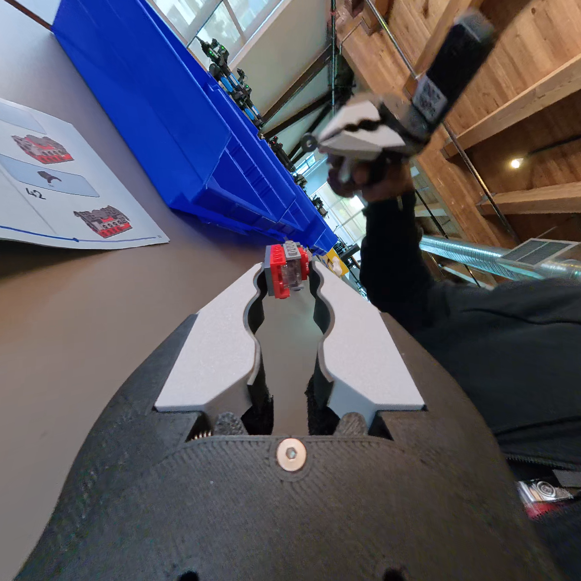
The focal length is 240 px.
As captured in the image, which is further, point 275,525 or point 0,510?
point 0,510

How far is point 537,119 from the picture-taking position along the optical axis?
2.803 meters

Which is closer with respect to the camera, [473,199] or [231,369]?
[231,369]

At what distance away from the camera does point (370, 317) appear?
9.2 centimetres

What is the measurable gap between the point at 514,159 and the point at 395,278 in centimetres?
430.7

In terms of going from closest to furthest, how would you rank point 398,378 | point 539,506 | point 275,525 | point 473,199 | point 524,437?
point 275,525, point 398,378, point 539,506, point 524,437, point 473,199

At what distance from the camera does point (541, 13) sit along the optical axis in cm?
218.7

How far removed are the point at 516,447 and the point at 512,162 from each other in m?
4.487

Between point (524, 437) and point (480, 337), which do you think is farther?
point (480, 337)

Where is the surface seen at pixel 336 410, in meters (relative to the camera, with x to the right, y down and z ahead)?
(0.014, 0.036, 0.073)

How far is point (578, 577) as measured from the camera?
15.3cm

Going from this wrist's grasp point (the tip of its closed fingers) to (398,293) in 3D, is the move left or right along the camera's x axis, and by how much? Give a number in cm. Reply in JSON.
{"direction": "right", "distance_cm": 18.7}

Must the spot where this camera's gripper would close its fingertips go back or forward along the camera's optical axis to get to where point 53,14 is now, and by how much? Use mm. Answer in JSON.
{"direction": "forward", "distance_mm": 161}

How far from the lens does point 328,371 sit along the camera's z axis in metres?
0.072

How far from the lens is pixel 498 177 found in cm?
387.5

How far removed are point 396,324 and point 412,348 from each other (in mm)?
11

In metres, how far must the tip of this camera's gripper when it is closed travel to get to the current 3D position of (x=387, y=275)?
0.313

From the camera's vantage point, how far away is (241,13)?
10.156ft

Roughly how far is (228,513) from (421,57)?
4916 millimetres

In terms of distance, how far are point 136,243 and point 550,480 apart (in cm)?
37.6

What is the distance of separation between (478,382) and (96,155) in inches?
17.79

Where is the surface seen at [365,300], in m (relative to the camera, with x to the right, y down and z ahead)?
(0.031, 0.004, 0.100)

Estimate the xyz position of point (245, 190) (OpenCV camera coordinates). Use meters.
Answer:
(-0.079, -0.175, 0.428)

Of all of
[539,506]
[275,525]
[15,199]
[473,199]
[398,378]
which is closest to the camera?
[275,525]

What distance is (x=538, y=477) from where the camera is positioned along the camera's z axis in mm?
198

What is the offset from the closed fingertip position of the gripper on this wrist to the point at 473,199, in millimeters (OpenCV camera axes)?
(3321, -1635, 4273)

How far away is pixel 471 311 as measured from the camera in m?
0.351
